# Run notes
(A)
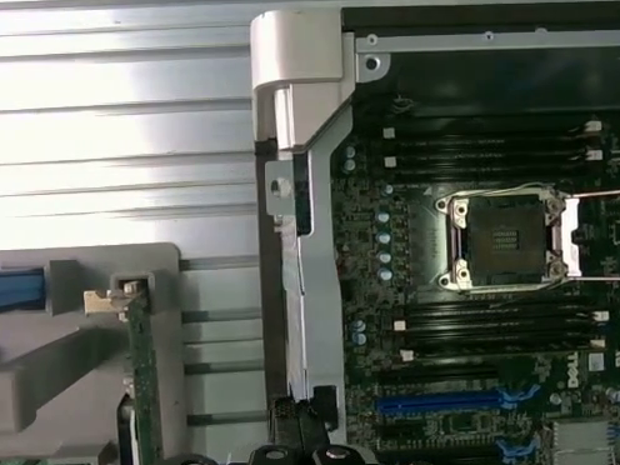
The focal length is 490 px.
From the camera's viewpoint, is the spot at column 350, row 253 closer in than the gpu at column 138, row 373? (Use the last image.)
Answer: No
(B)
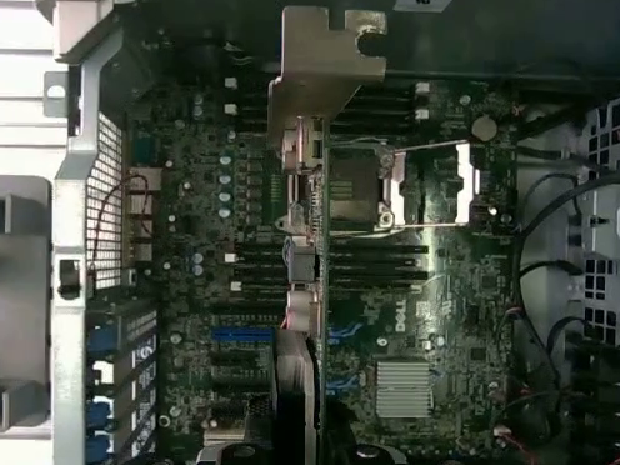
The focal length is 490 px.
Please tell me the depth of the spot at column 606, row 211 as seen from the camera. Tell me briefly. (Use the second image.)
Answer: 33.2 centimetres.
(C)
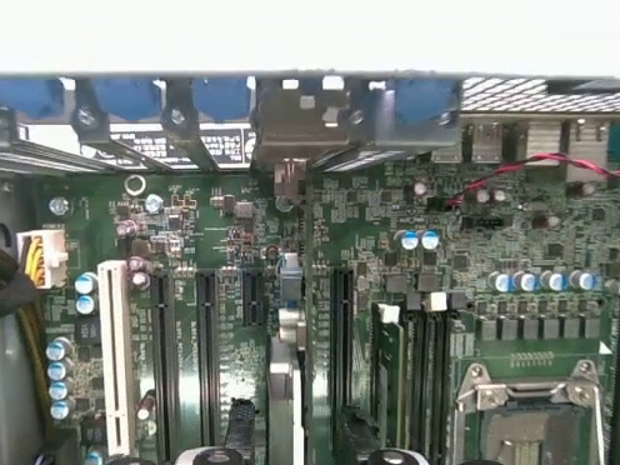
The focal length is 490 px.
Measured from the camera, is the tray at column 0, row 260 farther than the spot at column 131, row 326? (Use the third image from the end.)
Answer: Yes
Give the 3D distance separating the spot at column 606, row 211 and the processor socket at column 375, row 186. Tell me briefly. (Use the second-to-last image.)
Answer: Roughly 15.7 centimetres.
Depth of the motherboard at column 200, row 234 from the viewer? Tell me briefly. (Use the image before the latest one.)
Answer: I'd say 38.7 centimetres.
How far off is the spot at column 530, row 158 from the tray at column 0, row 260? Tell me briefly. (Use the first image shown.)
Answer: I get 39.8 centimetres.
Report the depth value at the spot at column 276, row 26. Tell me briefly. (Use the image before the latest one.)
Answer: It's roughly 31.7 centimetres from the lens.
